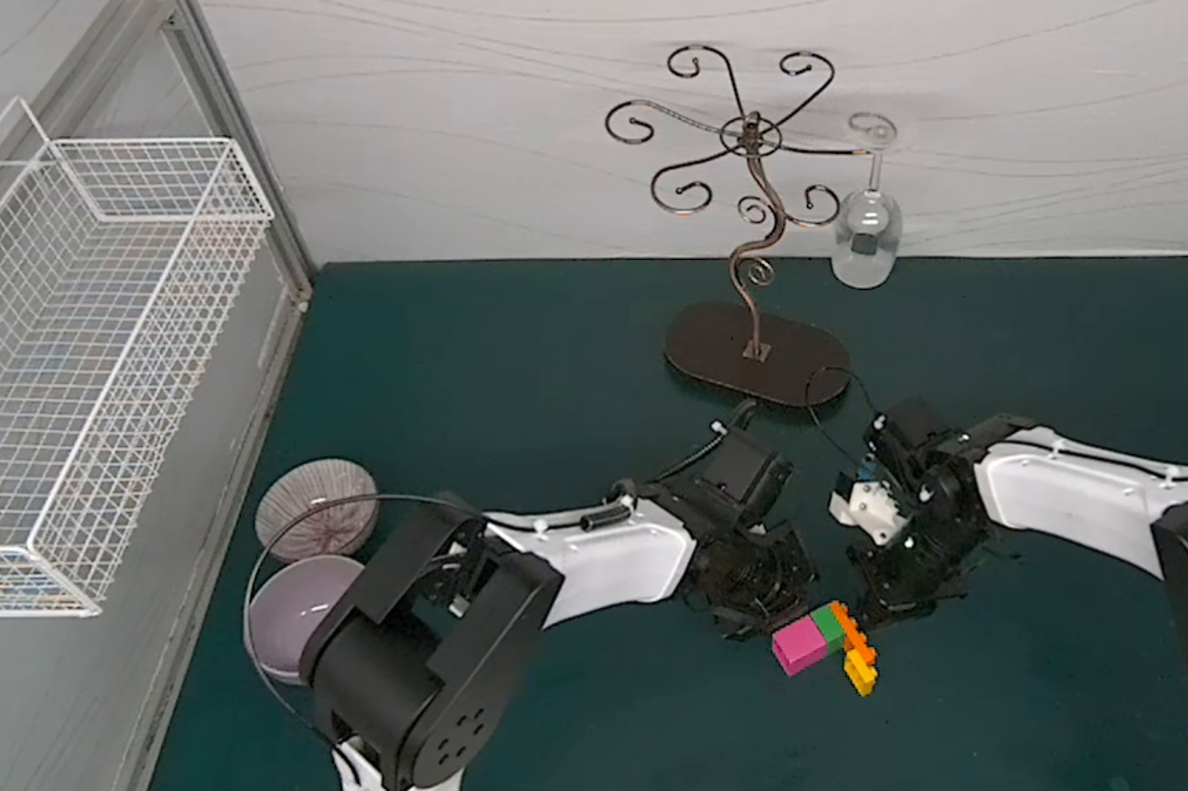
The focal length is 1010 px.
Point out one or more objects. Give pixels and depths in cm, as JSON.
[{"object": "bronze scroll glass stand", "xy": [734, 348], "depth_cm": 112.9}]
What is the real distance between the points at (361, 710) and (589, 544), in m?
0.147
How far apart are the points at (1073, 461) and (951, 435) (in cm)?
16.1
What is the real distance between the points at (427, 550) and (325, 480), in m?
0.534
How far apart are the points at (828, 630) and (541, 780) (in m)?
0.275
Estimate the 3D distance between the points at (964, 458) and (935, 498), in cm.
4.0
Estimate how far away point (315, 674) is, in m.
0.519
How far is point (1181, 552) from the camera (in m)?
0.531
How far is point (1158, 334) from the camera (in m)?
1.188
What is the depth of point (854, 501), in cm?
91.5
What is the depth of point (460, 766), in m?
0.521
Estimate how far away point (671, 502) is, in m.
0.725
